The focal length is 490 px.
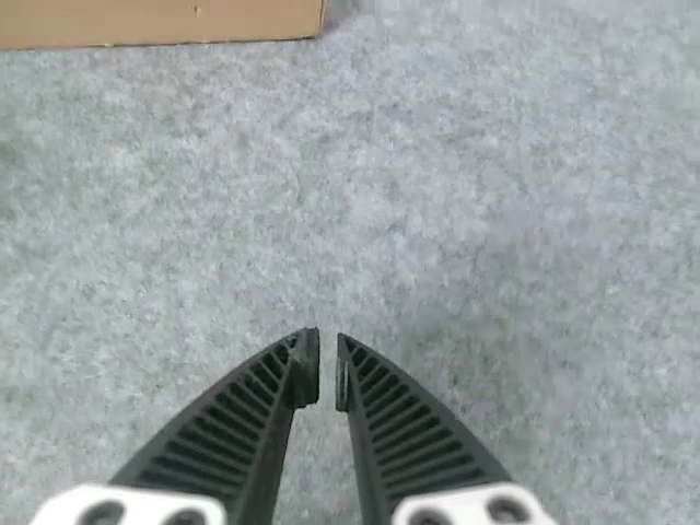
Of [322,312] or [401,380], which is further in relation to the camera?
[322,312]

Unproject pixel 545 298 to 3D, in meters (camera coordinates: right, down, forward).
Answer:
(0.097, 0.018, 0.258)

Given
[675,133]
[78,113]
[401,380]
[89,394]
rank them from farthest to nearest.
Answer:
[675,133] > [78,113] > [89,394] > [401,380]

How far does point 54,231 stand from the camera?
0.23 m

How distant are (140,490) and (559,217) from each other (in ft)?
0.84

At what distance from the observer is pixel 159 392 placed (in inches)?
8.41

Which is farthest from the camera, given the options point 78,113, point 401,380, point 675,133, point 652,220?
point 675,133

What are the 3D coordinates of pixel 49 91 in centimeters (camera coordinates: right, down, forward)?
(-16.2, -9.0, 25.8)

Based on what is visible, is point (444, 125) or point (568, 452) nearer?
point (568, 452)

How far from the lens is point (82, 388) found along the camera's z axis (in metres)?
0.21

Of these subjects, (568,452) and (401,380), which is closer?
(401,380)

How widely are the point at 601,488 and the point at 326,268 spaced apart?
0.16 m

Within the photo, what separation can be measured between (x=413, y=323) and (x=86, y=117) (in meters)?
0.20

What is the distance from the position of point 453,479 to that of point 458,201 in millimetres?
204

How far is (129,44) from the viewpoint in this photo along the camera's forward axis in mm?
279

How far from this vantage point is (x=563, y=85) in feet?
1.03

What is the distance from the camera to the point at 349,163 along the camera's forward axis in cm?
27.0

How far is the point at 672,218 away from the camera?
29.0cm

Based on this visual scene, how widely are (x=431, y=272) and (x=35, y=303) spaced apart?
0.18 m

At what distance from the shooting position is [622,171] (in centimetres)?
29.7

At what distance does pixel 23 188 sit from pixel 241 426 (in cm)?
20.9

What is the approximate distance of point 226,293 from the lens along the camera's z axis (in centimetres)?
23.4

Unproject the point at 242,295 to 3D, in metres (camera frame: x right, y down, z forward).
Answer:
(-0.056, 0.016, 0.234)
